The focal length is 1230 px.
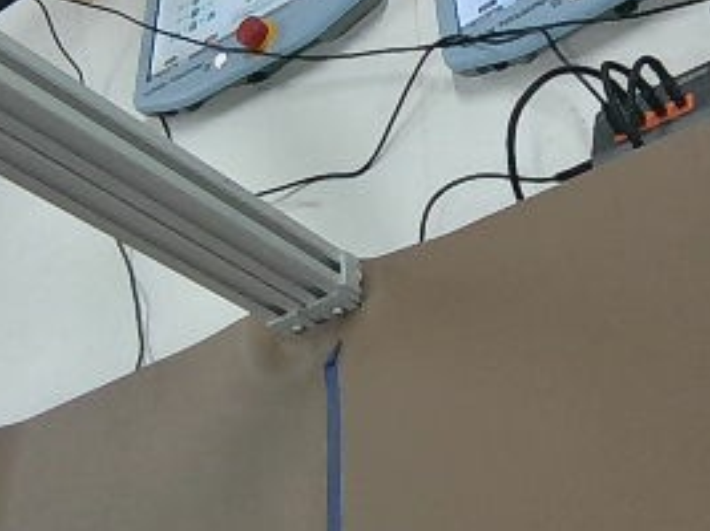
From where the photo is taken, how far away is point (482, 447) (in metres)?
0.672

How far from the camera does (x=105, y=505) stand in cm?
85.9

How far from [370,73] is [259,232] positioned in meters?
0.369

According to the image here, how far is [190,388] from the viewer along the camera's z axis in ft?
2.791

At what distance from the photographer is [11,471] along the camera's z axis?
94.1cm

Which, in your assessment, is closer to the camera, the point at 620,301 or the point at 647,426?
the point at 647,426

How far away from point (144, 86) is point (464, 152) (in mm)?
412

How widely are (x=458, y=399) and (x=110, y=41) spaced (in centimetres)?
79.8

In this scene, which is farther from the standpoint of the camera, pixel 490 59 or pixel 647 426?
pixel 490 59

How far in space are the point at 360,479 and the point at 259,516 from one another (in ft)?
0.253

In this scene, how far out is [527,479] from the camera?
646 mm

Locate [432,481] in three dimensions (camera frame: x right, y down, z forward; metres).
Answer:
(0.043, 0.119, 0.686)

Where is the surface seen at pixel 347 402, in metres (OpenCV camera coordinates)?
(-0.004, 0.082, 0.752)

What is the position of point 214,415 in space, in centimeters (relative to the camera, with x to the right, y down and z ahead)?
(-9.1, 9.7, 82.3)

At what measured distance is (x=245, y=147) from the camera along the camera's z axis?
1.109m

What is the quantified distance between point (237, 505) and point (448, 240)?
0.208 meters

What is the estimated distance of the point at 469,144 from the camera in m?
0.926

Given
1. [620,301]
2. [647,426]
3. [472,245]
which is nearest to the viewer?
[647,426]

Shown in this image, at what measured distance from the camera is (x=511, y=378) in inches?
26.71

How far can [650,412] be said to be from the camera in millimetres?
613

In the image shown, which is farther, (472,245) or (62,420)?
(62,420)

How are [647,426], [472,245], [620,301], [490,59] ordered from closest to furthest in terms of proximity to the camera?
[647,426] < [620,301] < [472,245] < [490,59]

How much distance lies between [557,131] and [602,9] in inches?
3.66
